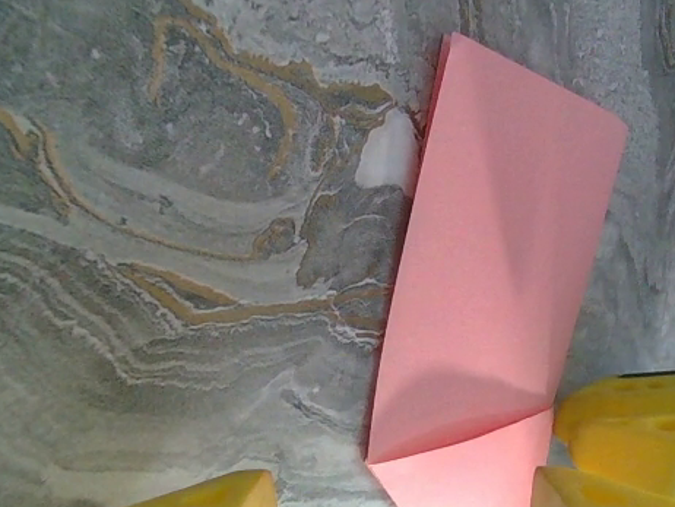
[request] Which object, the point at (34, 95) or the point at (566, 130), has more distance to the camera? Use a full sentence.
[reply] In this photo, of the point at (34, 95) and the point at (566, 130), the more distant one is the point at (566, 130).
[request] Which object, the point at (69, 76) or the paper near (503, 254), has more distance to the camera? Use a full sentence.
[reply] In this photo, of the point at (69, 76) and the paper near (503, 254), the more distant one is the paper near (503, 254).
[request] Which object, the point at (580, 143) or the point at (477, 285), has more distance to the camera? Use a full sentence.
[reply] In this photo, of the point at (580, 143) and the point at (477, 285), the more distant one is the point at (580, 143).
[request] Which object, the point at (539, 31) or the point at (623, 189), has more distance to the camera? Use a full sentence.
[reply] In this photo, of the point at (539, 31) and the point at (623, 189), the more distant one is the point at (623, 189).
